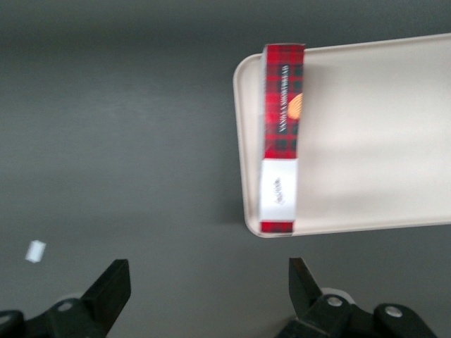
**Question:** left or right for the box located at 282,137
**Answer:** Right.

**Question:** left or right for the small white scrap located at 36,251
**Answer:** Left.

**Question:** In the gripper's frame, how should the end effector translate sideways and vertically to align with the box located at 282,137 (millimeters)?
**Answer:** 74 mm right, 67 mm up.

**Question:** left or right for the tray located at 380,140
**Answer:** Right.

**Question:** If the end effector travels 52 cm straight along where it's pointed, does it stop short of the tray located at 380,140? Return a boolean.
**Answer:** False

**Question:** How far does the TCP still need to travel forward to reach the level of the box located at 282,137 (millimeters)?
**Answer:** 151 mm.

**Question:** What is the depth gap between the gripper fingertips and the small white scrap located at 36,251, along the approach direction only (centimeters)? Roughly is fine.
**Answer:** 28 cm.

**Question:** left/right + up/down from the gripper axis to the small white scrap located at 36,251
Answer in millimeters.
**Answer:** 307 mm left, 126 mm down.

